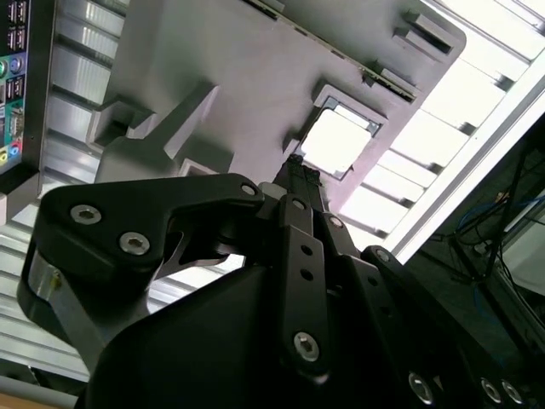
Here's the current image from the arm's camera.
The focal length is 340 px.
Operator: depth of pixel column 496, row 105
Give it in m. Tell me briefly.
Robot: About 0.260 metres.
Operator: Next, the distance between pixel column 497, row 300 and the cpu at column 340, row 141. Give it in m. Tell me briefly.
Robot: Approximately 0.954 metres.
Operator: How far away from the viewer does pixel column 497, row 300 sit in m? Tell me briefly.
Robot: About 0.940 metres from the camera.
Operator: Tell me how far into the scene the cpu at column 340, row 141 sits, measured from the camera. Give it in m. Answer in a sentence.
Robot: That's 0.258 metres.
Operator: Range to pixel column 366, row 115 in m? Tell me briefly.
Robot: 0.250 metres or so.
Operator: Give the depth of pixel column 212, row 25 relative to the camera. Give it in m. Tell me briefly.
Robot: About 0.234 metres.
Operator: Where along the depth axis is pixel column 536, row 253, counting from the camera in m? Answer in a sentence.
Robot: The depth is 1.200 metres.
